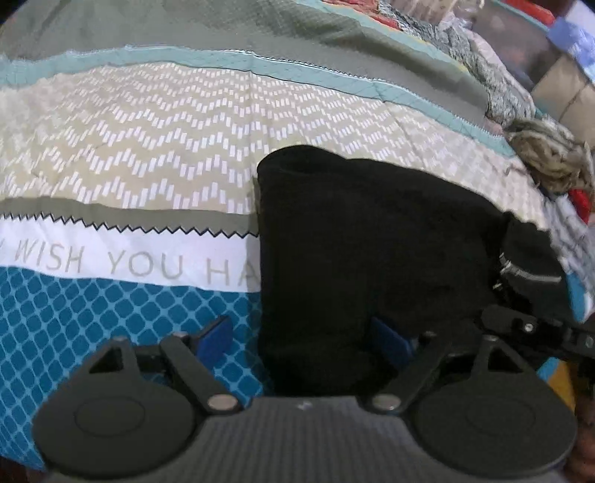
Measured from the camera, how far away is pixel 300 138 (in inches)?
10.47

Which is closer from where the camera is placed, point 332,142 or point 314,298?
point 314,298

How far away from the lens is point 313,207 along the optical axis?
168mm

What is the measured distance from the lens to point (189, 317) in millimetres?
141

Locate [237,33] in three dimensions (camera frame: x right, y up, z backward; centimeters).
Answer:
(-12.4, 41.9, -38.9)

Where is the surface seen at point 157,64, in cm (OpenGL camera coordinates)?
(-20.2, 26.4, -27.6)

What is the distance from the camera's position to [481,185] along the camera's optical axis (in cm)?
34.4

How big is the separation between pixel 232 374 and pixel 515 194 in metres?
0.528

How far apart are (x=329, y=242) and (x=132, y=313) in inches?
4.69

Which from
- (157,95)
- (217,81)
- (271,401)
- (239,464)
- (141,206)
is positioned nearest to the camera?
(239,464)

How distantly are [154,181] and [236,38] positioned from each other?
1.283 ft

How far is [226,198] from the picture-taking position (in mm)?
196

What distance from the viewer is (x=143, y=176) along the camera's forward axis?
7.09 inches

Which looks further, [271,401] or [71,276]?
[71,276]

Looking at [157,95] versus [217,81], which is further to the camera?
[217,81]

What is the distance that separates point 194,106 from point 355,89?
27.4 centimetres

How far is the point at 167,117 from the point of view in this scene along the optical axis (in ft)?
0.733

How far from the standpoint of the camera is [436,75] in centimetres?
53.2

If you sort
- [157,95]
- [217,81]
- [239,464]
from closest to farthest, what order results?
[239,464] < [157,95] < [217,81]

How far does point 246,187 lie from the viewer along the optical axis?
0.684 feet

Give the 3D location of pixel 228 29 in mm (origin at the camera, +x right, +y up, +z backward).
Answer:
(-144, 433, -387)

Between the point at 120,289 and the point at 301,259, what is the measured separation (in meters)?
0.107

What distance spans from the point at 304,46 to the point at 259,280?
506 millimetres
